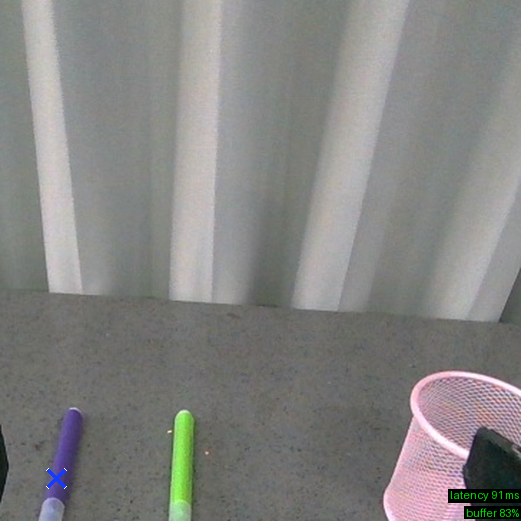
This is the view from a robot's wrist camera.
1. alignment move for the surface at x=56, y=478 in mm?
left by 99 mm, then down by 236 mm
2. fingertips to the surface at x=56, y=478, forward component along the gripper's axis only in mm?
233 mm
